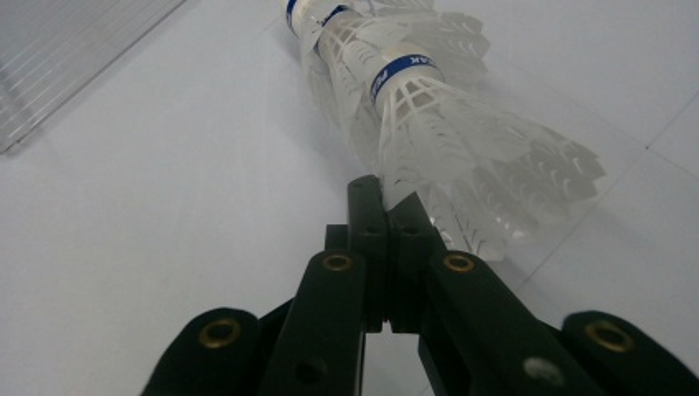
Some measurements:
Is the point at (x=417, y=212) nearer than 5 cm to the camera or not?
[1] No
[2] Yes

[1]

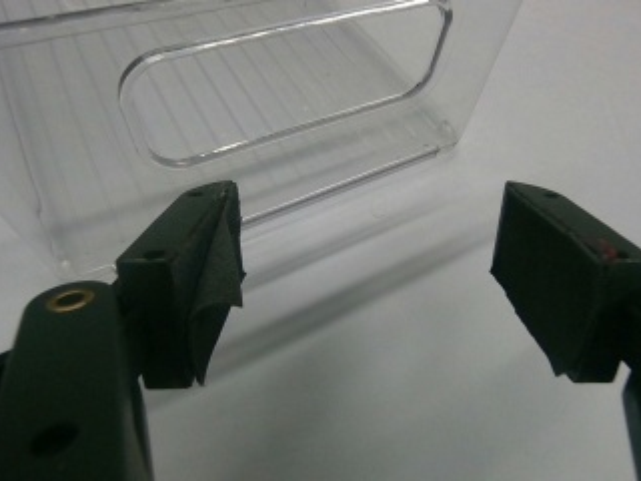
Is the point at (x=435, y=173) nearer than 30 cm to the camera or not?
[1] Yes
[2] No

[1]

